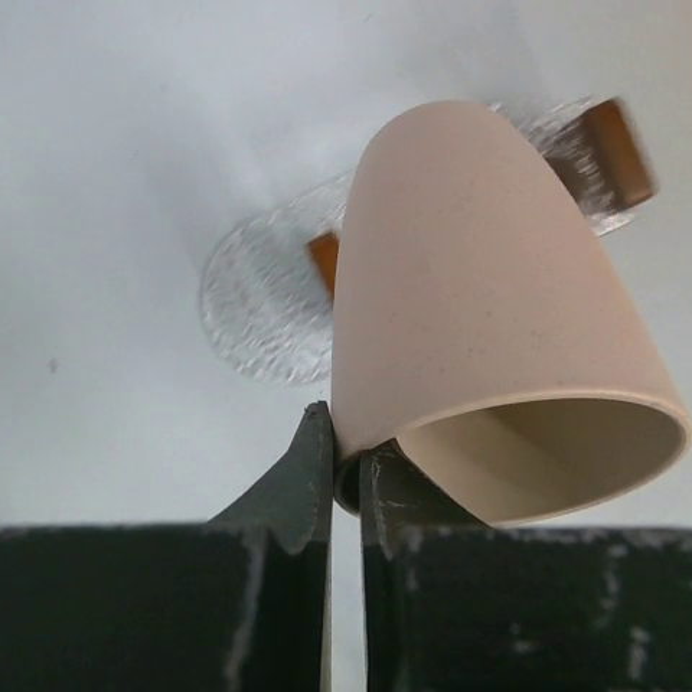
Q: Test: the beige cup width greater than 3 cm?
A: yes
Q: Measure longest side of the beige cup.
A: around 11.7 cm
